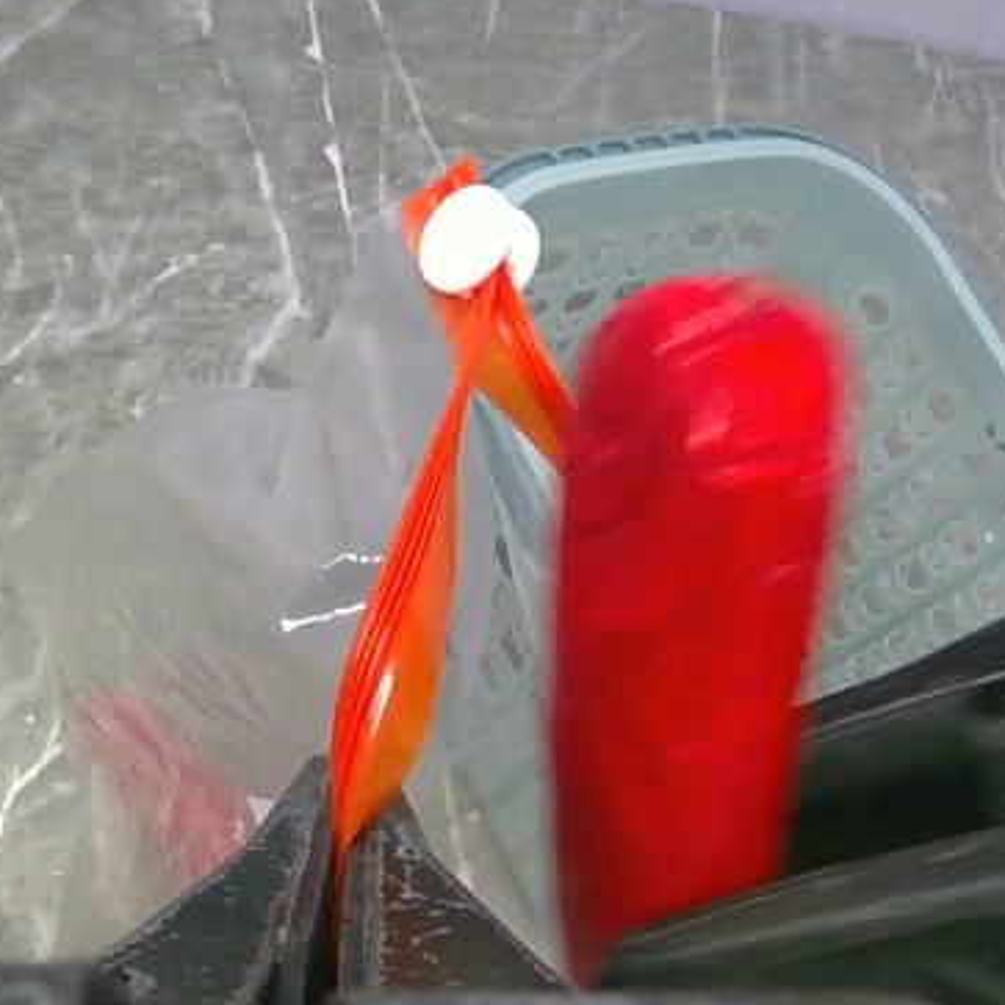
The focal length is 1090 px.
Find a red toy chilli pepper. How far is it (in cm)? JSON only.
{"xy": [707, 447], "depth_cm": 9.0}
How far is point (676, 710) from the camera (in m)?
0.101
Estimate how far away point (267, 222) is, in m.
0.514
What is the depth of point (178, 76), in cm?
53.6
